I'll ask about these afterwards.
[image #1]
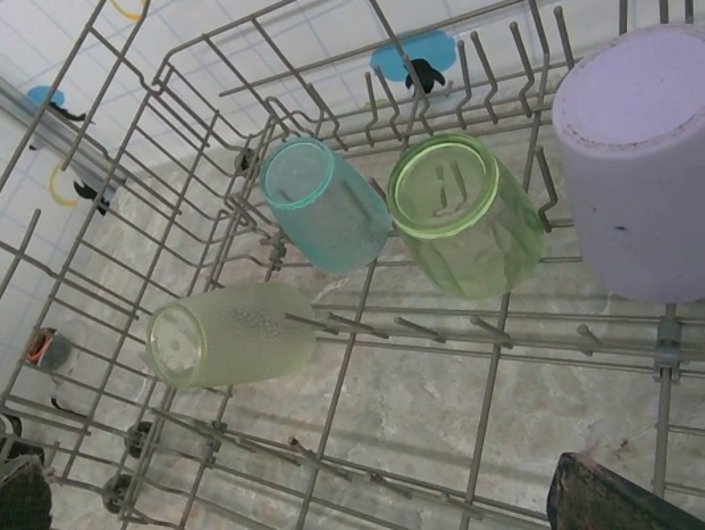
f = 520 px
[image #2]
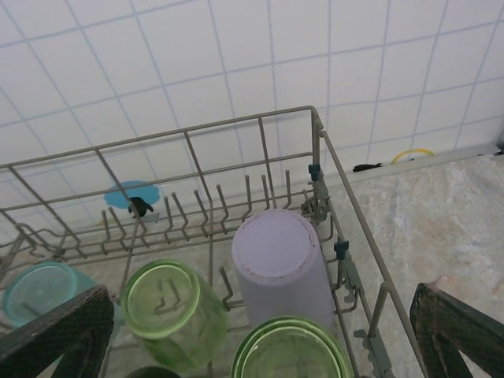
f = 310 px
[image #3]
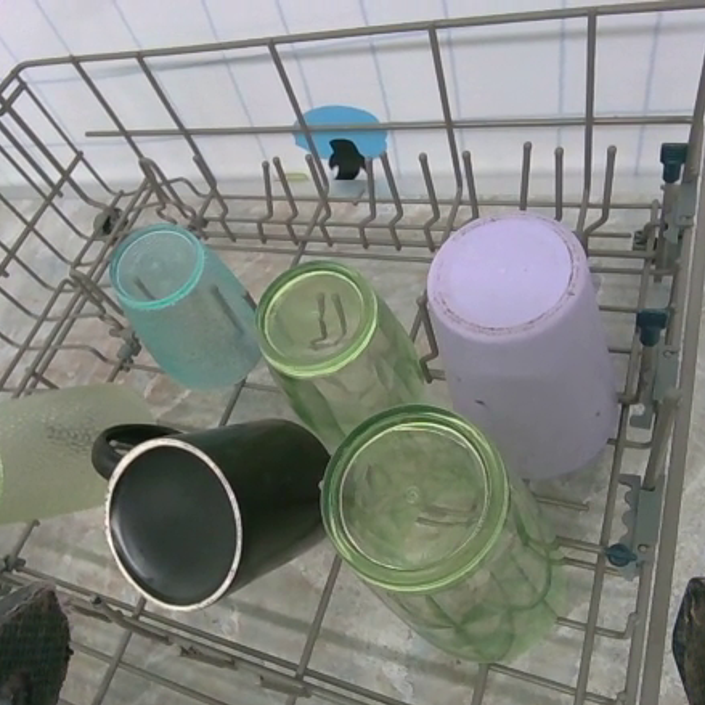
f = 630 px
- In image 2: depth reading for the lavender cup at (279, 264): 20 centimetres
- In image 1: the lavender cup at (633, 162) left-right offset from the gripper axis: 13 centimetres to the right
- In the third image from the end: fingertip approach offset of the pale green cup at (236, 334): 24 centimetres
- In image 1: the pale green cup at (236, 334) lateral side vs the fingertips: left
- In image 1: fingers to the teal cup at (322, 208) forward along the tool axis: 27 centimetres
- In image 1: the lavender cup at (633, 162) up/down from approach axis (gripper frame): 3 centimetres up
